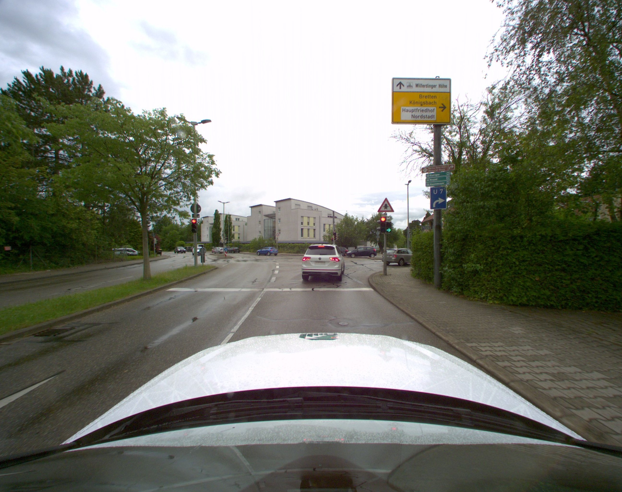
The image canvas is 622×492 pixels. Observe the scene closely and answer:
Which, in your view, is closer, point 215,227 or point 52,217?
point 52,217

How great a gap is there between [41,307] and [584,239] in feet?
38.8

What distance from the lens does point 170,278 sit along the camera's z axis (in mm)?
9483

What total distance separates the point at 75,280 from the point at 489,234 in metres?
17.4

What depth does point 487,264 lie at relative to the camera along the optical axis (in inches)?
231

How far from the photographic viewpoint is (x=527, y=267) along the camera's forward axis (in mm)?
5360

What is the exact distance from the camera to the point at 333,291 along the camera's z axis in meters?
7.94

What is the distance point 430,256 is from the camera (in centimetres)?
879

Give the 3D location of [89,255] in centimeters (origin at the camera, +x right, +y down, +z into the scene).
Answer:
(-1943, 95, 2002)

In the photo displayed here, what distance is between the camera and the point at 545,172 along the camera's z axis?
212 inches

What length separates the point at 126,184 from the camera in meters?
7.73

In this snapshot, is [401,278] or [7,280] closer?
[401,278]

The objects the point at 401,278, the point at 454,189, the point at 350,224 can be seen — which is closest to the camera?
the point at 454,189

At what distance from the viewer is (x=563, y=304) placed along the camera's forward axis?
5124mm

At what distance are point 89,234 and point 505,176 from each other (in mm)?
24200

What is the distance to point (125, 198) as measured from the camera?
9.11 meters

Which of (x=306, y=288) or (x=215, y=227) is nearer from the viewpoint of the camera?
(x=306, y=288)

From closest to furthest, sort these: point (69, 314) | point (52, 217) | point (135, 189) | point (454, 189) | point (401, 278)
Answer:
point (69, 314), point (454, 189), point (135, 189), point (401, 278), point (52, 217)

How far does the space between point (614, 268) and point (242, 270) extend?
1417cm

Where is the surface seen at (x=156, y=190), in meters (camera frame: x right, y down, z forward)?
(-6.01, -2.00, 8.80)

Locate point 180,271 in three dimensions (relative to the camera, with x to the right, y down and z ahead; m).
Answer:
(-6.91, 1.35, 11.91)

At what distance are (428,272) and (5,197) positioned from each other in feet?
79.5

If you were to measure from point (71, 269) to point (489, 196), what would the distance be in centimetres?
2459
